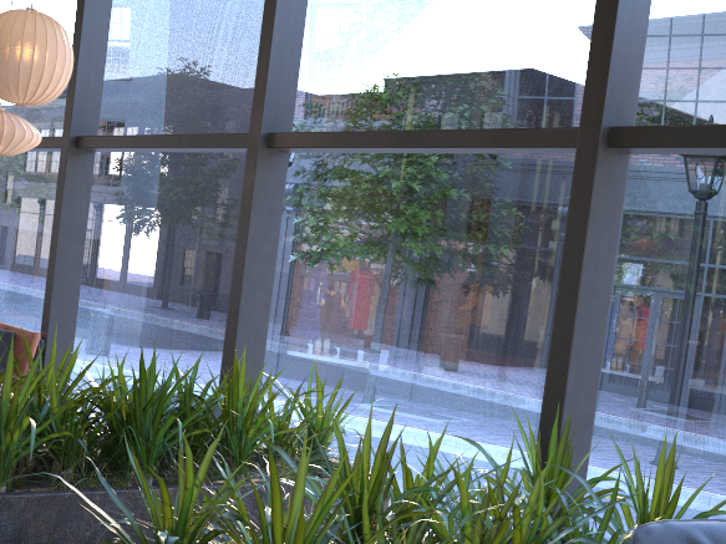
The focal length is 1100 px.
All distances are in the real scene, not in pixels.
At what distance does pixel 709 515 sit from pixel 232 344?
9.17 feet

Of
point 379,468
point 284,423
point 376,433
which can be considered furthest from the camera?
point 376,433

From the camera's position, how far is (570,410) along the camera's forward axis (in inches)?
157

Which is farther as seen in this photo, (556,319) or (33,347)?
(33,347)

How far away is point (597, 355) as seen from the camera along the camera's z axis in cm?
417

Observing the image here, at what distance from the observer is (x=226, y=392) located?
439 centimetres

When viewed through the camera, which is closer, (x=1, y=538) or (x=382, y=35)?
(x=1, y=538)

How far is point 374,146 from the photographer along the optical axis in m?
5.03

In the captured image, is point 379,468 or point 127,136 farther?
point 127,136

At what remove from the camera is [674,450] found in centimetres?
365

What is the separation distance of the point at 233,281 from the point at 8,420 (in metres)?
2.17

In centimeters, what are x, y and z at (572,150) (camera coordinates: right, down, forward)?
(80, -46, 427)

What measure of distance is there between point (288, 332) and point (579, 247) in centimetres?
196

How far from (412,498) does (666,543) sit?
72cm

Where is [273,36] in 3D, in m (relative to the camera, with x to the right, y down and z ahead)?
(-0.45, -1.18, 5.59)

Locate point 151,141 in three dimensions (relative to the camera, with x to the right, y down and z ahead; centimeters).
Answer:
(-124, -76, 645)

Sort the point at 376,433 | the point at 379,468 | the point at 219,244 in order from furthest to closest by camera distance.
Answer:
the point at 219,244
the point at 376,433
the point at 379,468

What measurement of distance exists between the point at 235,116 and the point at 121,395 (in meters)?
2.40

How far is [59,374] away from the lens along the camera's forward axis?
13.6 feet

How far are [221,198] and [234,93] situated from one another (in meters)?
0.58

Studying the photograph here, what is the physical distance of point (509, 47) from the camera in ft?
15.4

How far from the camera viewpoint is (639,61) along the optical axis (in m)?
4.18

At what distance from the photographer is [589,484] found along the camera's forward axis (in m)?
3.80
